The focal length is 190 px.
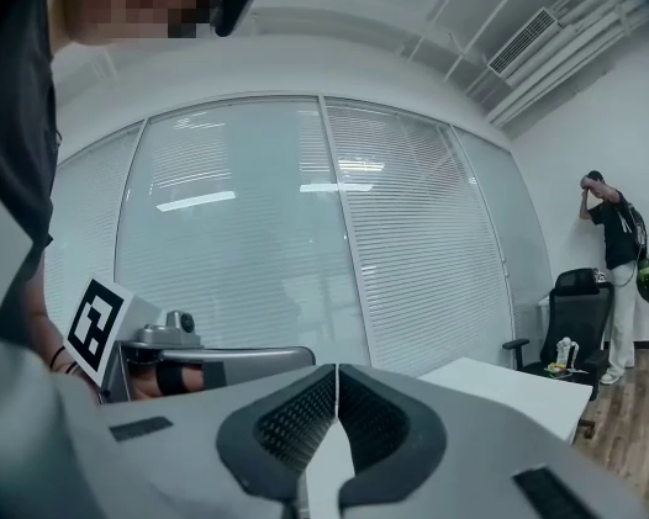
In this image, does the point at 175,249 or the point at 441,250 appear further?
the point at 441,250

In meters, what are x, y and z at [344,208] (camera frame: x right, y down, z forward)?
(0.088, -0.225, 0.809)

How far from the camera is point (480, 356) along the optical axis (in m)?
0.783

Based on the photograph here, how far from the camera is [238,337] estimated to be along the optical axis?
0.631 m

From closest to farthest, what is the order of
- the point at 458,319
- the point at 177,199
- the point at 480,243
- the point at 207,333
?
1. the point at 207,333
2. the point at 177,199
3. the point at 458,319
4. the point at 480,243

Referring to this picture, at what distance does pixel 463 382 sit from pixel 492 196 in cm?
135.4

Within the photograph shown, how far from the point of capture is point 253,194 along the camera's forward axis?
0.755m

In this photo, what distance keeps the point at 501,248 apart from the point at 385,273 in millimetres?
962

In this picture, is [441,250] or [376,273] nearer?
[376,273]

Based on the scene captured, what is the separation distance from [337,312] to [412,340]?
38.3 centimetres

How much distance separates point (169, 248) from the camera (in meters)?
0.649

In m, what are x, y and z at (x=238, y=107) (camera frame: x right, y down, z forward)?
(-0.498, -0.854, 0.852)

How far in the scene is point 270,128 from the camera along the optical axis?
2.776 feet

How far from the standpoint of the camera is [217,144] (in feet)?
2.557

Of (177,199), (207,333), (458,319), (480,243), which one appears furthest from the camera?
(480,243)

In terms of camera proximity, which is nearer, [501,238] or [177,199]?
[177,199]

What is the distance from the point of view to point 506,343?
0.796 m

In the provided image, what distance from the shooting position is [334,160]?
85.8 cm

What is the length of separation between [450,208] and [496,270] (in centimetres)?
52.8

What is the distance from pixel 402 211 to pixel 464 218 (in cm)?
47.3

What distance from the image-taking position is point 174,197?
693 millimetres

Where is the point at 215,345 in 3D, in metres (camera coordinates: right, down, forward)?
(-0.411, 0.315, 0.608)

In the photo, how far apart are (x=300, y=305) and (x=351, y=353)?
0.281 meters
